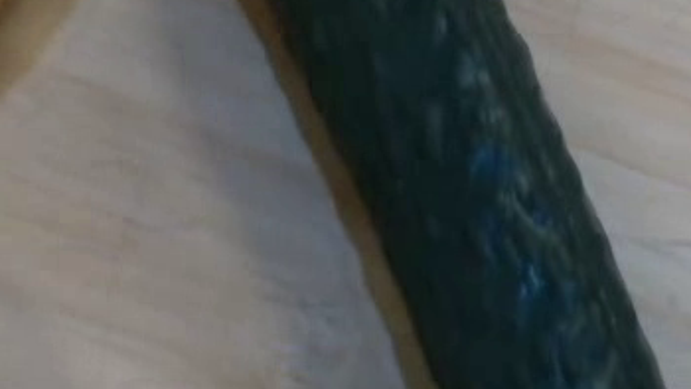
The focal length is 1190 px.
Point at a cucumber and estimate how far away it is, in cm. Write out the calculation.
Location: (409, 52)
Edge pixels: (411, 312), (601, 228)
Size in pixels = √((601 - 411)² + (312 - 228)²) = 208 px
Real size ≈ 3.6 cm
Depth = focal length · real size / size in pixels = 1190 · 3.6 / 208 = 20.6 cm
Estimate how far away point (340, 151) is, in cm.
21.7
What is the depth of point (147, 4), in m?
0.242
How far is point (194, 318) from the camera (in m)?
0.229
